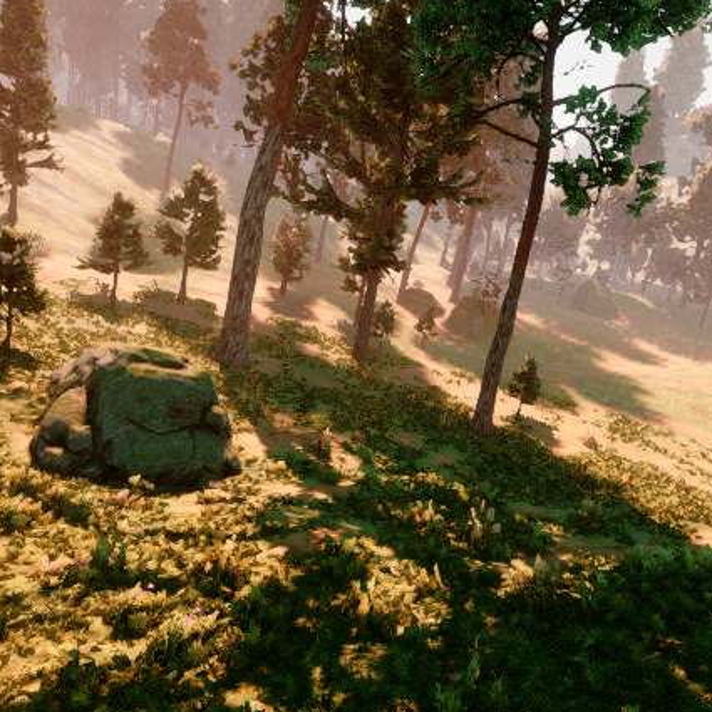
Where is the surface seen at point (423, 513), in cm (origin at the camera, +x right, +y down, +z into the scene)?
(140, 306, 1098)

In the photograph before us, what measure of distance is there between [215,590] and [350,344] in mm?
31159

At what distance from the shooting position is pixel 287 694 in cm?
561

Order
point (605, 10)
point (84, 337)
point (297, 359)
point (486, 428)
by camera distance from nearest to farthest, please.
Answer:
point (605, 10)
point (84, 337)
point (486, 428)
point (297, 359)

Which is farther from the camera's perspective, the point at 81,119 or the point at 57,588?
the point at 81,119

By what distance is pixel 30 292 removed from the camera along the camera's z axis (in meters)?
16.7

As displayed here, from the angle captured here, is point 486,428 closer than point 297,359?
Yes

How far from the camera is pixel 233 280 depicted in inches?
963

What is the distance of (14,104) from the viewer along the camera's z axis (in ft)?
128

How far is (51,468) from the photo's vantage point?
11.6 metres

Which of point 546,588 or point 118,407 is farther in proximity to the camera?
point 118,407

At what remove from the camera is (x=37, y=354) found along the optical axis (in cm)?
1742

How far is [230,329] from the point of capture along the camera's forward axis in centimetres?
2485

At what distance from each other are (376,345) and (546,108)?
2325 cm

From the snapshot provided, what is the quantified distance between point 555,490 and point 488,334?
3566 cm

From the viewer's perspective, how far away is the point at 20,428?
13.5 m

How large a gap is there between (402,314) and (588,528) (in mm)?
45669

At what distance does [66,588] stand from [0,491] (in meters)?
3.90

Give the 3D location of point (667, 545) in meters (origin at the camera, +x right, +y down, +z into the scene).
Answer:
(7.91, 4.75, 13.26)

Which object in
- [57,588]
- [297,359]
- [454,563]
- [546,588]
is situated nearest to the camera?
[546,588]

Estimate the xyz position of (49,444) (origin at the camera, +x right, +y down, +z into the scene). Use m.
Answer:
(-6.02, 1.67, 11.98)

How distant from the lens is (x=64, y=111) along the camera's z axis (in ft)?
252

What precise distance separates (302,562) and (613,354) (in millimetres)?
55748
